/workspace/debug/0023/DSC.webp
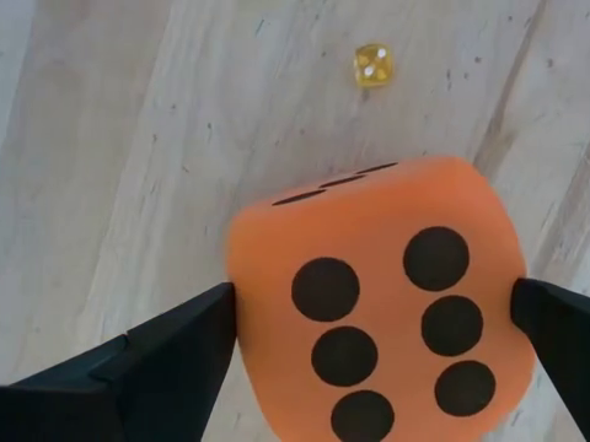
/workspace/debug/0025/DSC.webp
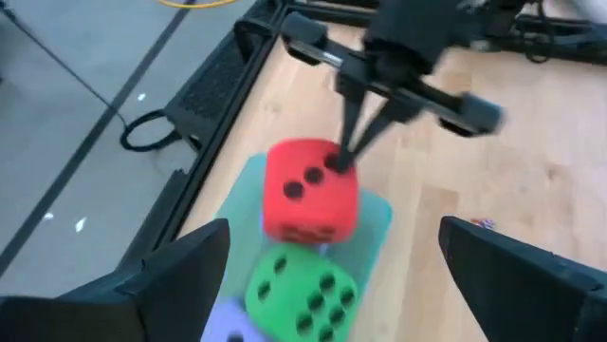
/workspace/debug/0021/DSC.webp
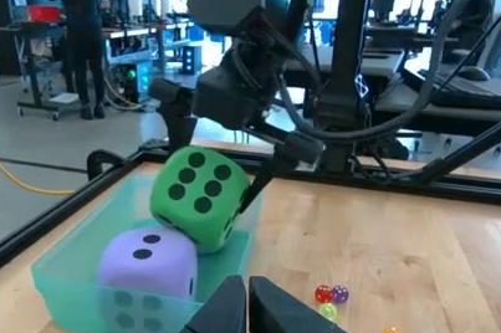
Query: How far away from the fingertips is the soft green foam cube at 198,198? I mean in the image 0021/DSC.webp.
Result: 305 mm
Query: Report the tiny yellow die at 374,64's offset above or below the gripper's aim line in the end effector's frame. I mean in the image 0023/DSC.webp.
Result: up: 61 mm
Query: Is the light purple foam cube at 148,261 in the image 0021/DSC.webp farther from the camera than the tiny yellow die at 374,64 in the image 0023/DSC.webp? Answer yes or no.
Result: yes
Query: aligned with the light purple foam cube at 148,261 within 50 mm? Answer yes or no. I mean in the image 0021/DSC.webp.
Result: no
